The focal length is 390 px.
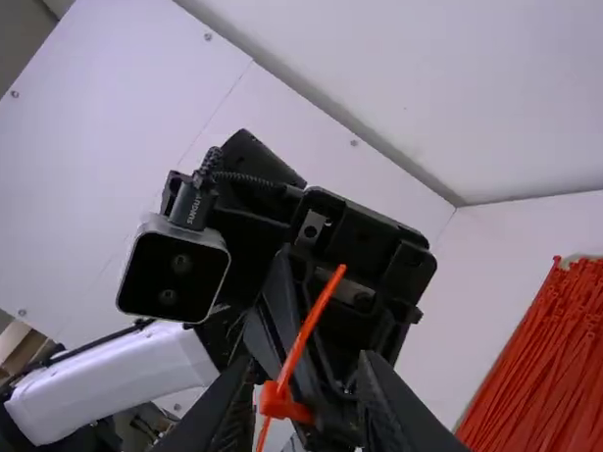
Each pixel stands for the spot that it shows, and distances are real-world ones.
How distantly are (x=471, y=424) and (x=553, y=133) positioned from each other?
1.380 feet

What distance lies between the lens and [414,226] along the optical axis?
925mm

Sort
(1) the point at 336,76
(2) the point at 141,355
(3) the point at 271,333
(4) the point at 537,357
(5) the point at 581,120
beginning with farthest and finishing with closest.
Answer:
1. (1) the point at 336,76
2. (5) the point at 581,120
3. (4) the point at 537,357
4. (2) the point at 141,355
5. (3) the point at 271,333

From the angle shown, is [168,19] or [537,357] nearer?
[537,357]

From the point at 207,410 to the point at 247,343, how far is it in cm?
11.6

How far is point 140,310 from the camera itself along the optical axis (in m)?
0.168

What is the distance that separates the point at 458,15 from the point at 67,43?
2.622ft

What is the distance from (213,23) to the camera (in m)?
0.907

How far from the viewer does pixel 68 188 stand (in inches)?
32.72

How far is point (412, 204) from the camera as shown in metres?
0.927

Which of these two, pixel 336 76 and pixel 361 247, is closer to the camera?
pixel 361 247

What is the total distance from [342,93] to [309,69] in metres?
0.092

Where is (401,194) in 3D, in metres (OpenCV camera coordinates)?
(0.240, -0.075, 0.925)

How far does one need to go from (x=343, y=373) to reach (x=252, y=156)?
14.4 centimetres

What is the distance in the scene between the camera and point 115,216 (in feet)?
2.760

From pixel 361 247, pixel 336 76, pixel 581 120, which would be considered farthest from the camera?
pixel 336 76

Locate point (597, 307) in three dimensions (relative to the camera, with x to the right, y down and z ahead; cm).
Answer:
(33.6, 9.2, 42.7)

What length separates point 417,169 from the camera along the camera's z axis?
0.941m

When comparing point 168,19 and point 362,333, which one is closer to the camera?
point 362,333

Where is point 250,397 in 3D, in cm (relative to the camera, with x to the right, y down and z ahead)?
(-1.2, 3.9, 8.7)

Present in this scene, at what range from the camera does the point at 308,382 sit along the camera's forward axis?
11.9 centimetres

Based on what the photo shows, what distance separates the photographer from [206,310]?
7.03 inches

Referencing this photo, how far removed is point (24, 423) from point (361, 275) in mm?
312
